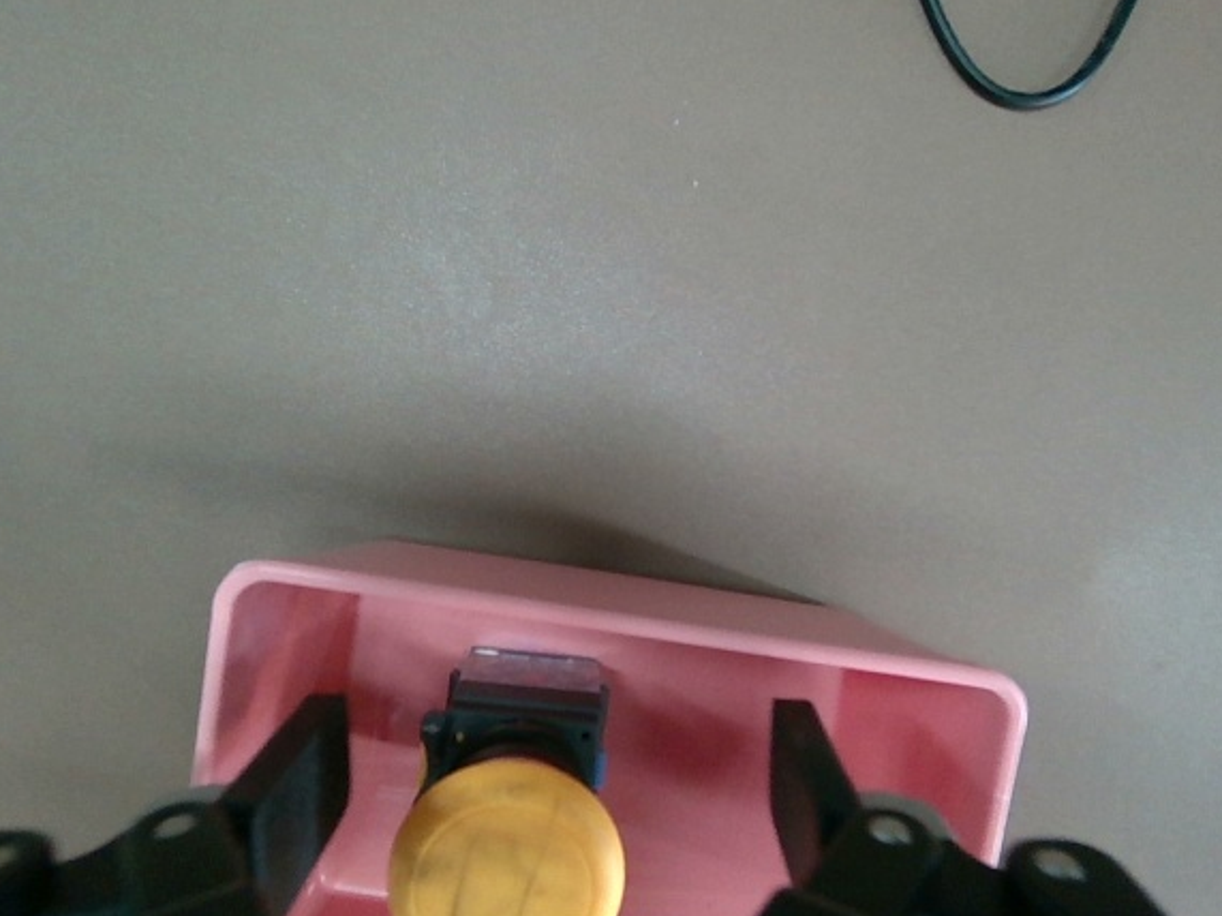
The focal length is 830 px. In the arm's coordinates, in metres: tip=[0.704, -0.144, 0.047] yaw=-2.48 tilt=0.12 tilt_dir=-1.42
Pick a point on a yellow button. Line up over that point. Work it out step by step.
Yellow button: at (512, 852)
Where the gripper would land: (567, 728)
Error right in the image ≈ -0.009 m
Error up in the image ≈ -0.007 m
Image right, in the arm's axes = (cos(yaw), sin(yaw)) = (cos(-2.48), sin(-2.48)) = (-0.789, -0.614)
Image up, in the arm's axes = (-sin(yaw), cos(yaw)) = (0.614, -0.789)
Move = error right × image right + error up × image up = -0.009 × (-0.789, -0.614) + (-0.007) × (0.614, -0.789) = (0.003, 0.011) m
Goal = tip + move = (0.704, -0.144) + (0.003, 0.011) = (0.707, -0.133) m
Length of the move = √(0.003² + 0.011²) = 0.011 m
Lined up before moving (within 0.02 m)? 0.011 < 0.02, so yes
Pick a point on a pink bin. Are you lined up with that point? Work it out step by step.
Pink bin: at (638, 628)
Where the gripper would land: (567, 728)
Error right in the image ≈ 0.013 m
Error up in the image ≈ 0.023 m
Image right, in the arm's axes = (cos(yaw), sin(yaw)) = (cos(-2.48), sin(-2.48)) = (-0.789, -0.614)
Image up, in the arm's axes = (-sin(yaw), cos(yaw)) = (0.614, -0.789)
Move = error right × image right + error up × image up = 0.013 × (-0.789, -0.614) + 0.023 × (0.614, -0.789) = (0.004, -0.026) m
Goal = tip + move = (0.704, -0.144) + (0.004, -0.026) = (0.708, -0.170) m
Length of the move = √(0.004² + (-0.026)²) = 0.026 m
Lined up (within 0.02 m)? 0.026 ≥ 0.02, so no
